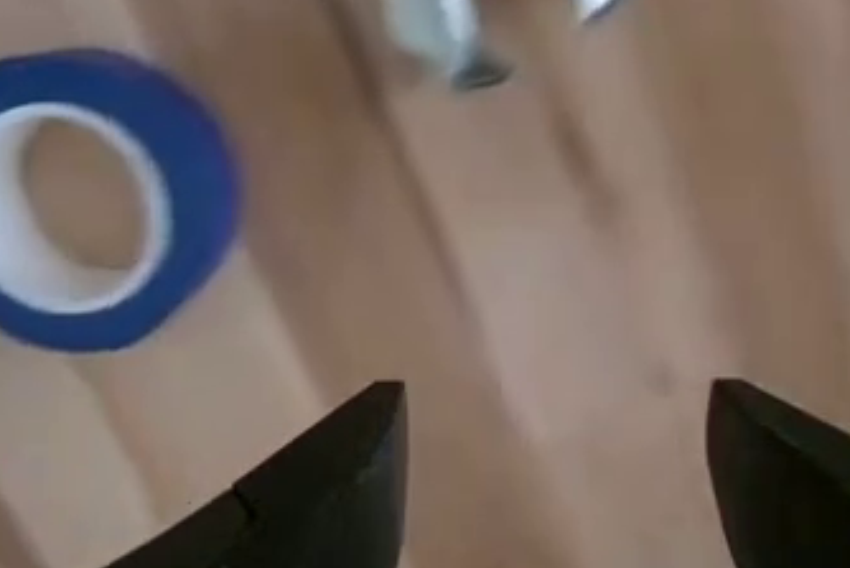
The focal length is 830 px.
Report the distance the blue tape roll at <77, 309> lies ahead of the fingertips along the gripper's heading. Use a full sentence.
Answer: The forward offset of the blue tape roll at <77, 309> from the gripper's fingertips along the approach axis is 6.6 centimetres.
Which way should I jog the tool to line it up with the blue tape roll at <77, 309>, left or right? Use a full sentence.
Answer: To bring the tool in line with the blue tape roll at <77, 309>, nudge it left.
